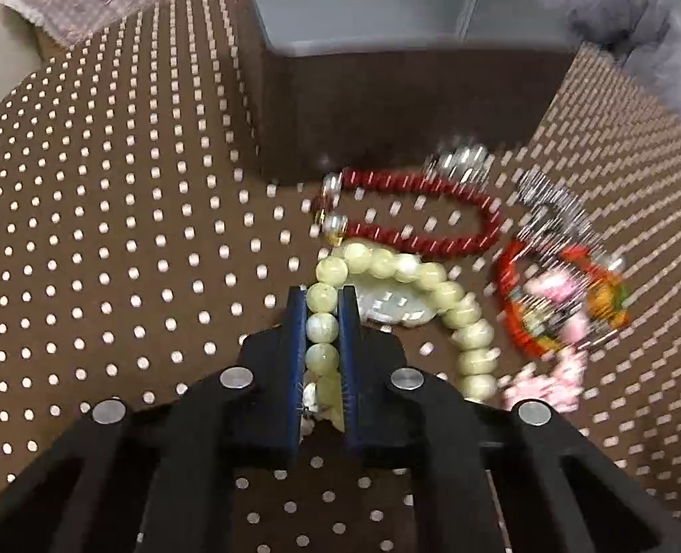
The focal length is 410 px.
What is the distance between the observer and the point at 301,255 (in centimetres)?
15.8

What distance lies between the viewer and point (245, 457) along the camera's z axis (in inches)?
2.82

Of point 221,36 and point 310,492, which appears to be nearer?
point 310,492

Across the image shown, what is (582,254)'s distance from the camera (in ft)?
0.531

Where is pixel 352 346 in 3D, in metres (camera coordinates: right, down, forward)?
(0.003, 0.017, 0.097)

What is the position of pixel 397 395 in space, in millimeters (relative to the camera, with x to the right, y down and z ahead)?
(12, 25, 82)

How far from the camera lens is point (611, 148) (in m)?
0.220

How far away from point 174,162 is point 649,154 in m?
0.306

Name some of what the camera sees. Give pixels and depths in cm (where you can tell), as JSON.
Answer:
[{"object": "dark red bead bracelet", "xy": [413, 211]}, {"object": "pale green bead bracelet", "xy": [443, 301]}, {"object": "open grey box", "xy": [386, 51], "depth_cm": 12.0}]

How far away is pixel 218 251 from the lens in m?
0.154

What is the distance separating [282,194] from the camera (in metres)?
0.169

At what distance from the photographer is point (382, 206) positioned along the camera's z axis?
173mm

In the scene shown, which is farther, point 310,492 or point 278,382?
point 310,492

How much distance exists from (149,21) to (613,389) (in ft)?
1.111

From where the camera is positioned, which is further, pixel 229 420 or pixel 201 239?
pixel 201 239

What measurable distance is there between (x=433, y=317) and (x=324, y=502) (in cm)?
7.6

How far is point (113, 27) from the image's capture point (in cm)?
21.1

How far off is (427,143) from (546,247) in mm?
72
